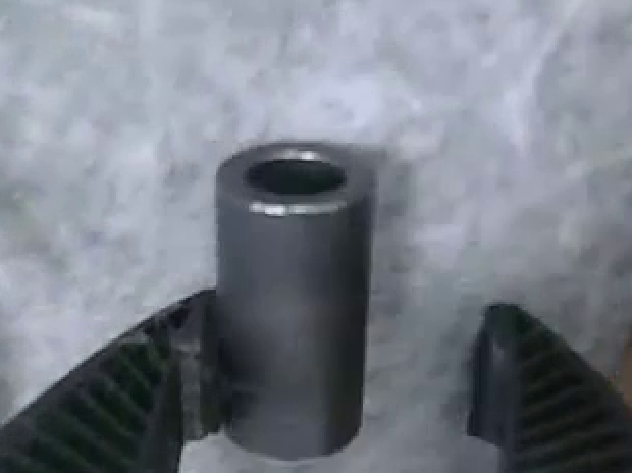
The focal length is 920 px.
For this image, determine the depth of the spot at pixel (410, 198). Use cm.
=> Approximately 13.1 centimetres.
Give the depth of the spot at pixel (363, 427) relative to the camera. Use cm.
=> Approximately 14.5 centimetres.
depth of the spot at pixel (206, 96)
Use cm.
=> Approximately 12.2 centimetres.
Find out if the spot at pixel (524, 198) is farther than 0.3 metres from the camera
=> No.
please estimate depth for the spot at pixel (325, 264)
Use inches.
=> Approximately 4.4 inches.
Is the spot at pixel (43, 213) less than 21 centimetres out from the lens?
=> Yes.
